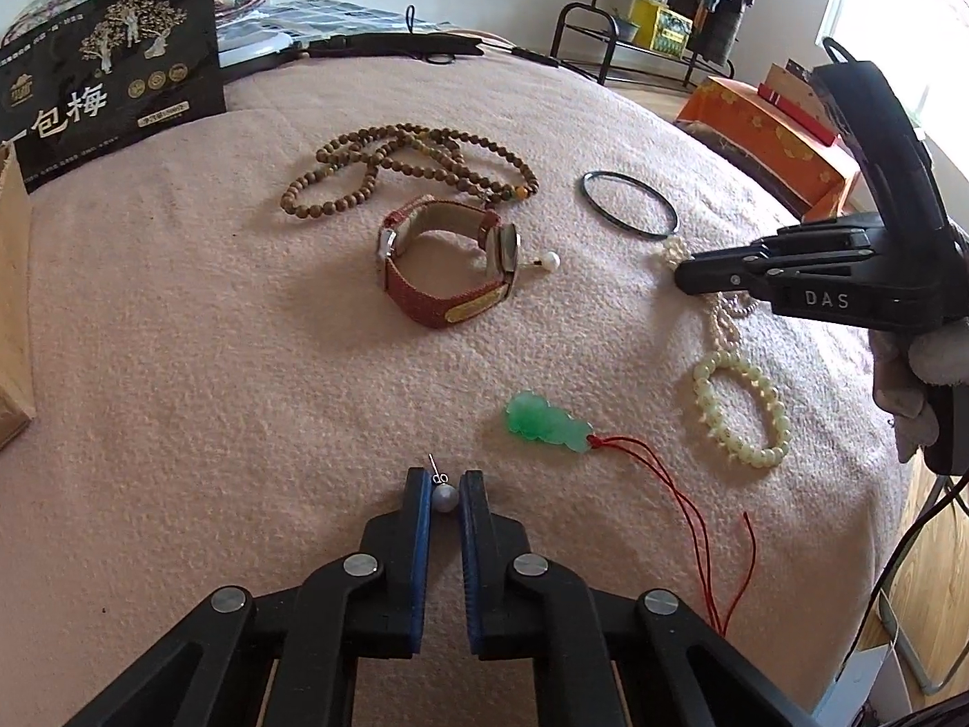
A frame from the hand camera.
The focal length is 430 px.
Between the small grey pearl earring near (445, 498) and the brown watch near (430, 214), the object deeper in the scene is the brown watch.
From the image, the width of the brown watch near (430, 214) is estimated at 5 centimeters.
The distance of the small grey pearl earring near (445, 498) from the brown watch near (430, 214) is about 12 centimeters.
